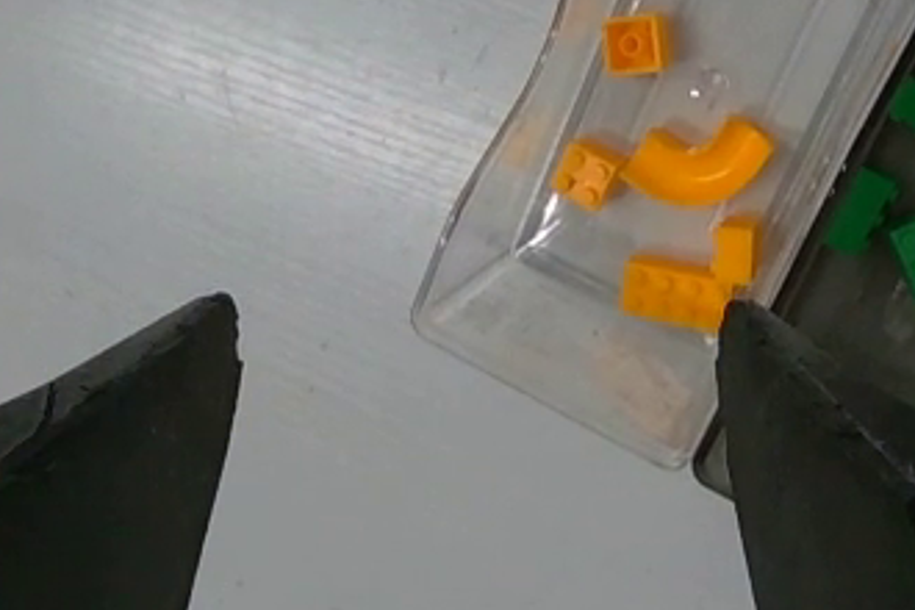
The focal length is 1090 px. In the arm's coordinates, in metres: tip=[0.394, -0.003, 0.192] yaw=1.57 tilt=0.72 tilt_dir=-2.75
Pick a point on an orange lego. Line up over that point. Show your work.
Orange lego: at (636, 42)
Where the gripper would land: (698, 126)
Error right in the image ≈ -0.016 m
Error up in the image ≈ 0.024 m
Image right, in the arm's axes = (cos(yaw), sin(yaw)) = (cos(1.57), sin(1.57)) = (0.001, 1.000)
Image up, in the arm's axes = (-sin(yaw), cos(yaw)) = (-1.000, 0.001)
Move = error right · image right + error up · image up = -0.016 · (0.001, 1.000) + 0.024 · (-1.000, 0.001) = (-0.024, -0.016) m
New position = tip + move = (0.394, -0.003) + (-0.024, -0.016) = (0.370, -0.019) m
Distance to move = √((-0.024)² + (-0.016)²) = 0.029 m
Lined up already (within 0.02 m)? 0.029 ≥ 0.02, so no
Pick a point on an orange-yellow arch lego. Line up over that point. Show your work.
Orange-yellow arch lego: at (697, 178)
Where the gripper would land: (698, 126)
Error right in the image ≈ 0.002 m
Error up in the image ≈ -0.013 m
Image right, in the arm's axes = (cos(yaw), sin(yaw)) = (cos(1.57), sin(1.57)) = (0.001, 1.000)
Image up, in the arm's axes = (-sin(yaw), cos(yaw)) = (-1.000, 0.001)
Move = error right · image right + error up · image up = 0.002 · (0.001, 1.000) + (-0.013) · (-1.000, 0.001) = (0.013, 0.002) m
New position = tip + move = (0.394, -0.003) + (0.013, 0.002) = (0.407, -0.001) m
Distance to move = √(0.013² + 0.002²) = 0.013 m
Lined up already (within 0.02 m)? 0.013 < 0.02, so yes
